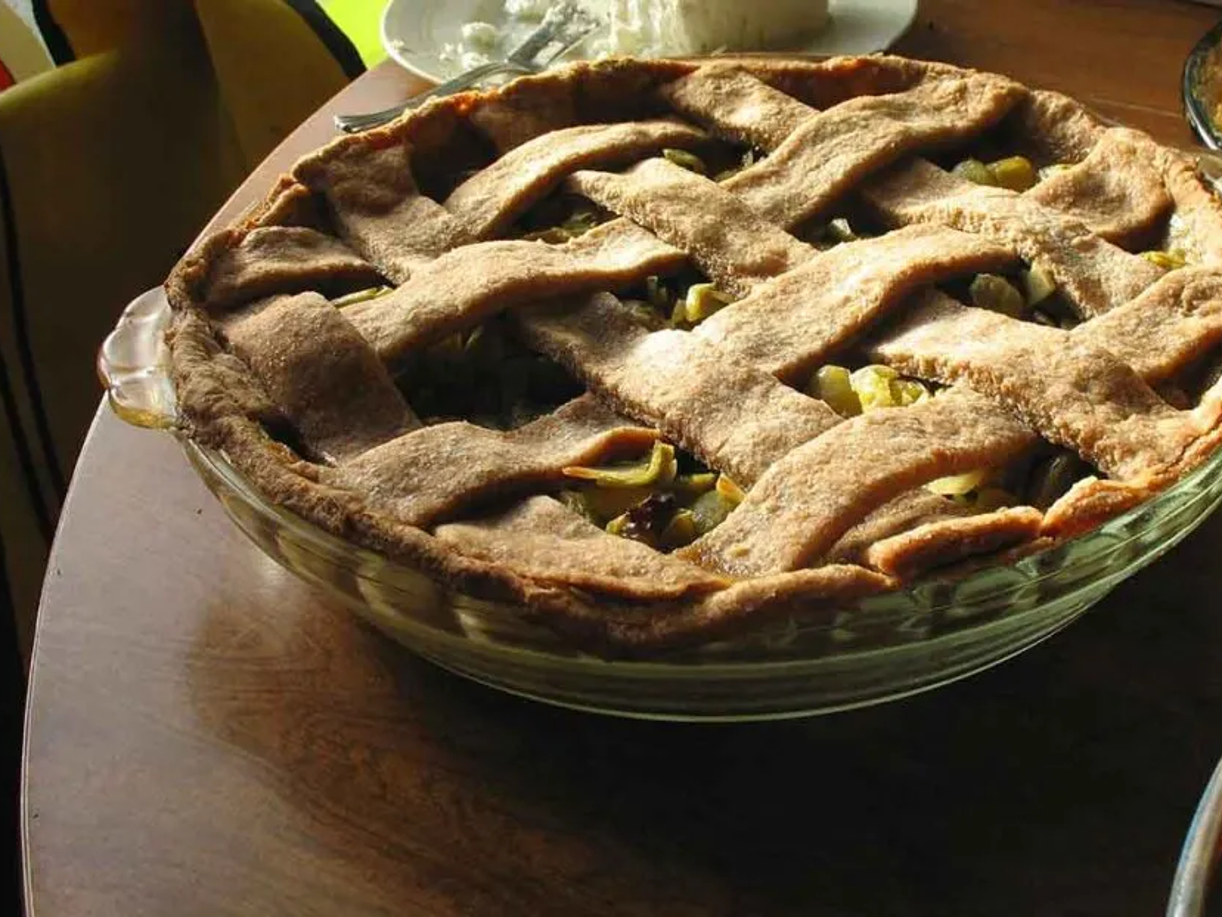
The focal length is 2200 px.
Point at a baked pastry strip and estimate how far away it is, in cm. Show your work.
Position in the image: (923, 189)
Edges: (673, 84), (1144, 285)
Apparent span = √((1144 − 673)² + (285 − 84)²) = 512 px
Real span ≈ 13.0 cm
Depth = focal length × real span / apparent span = 2200 × 13.0 / 512 = 55.9 cm
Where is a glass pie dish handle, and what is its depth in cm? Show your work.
Position in the image: (140, 363)
Edges: (140, 296), (140, 426)
Apparent span = 426 − 296 = 130 px
Real span ≈ 2.9 cm
Depth = focal length × real span / apparent span = 2200 × 2.9 / 130 = 49.1 cm
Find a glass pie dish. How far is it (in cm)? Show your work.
Position in the image: (769, 656)
Edges: (270, 555), (1213, 510)
Apparent span = √((1213 − 270)² + (555 − 510)²) = 944 px
Real span ≈ 18.5 cm
Depth = focal length × real span / apparent span = 2200 × 18.5 / 944 = 43.1 cm
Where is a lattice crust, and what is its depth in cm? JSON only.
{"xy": [728, 361], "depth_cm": 49.6}
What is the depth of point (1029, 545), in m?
0.438
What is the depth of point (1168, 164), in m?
0.562
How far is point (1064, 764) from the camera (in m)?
0.454
